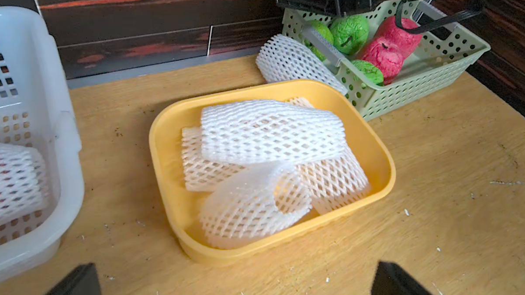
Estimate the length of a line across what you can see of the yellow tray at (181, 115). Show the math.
Real size ~ 16.3 cm
Opposite edges: (240, 89), (298, 235)
Size in the image = sqrt((298 - 240)**2 + (235 - 89)**2) = 157 px
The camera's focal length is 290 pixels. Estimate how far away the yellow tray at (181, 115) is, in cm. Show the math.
Distance = focal length * real size / size in the image = 290 * 16.3 / 157 = 30.1 cm
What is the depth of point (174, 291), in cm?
26.3
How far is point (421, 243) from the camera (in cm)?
33.1
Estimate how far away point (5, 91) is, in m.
0.34
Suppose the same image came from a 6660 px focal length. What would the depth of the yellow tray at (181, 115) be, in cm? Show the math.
Distance = focal length * real size / size in the image = 6660 * 16.3 / 157 = 691.5 cm
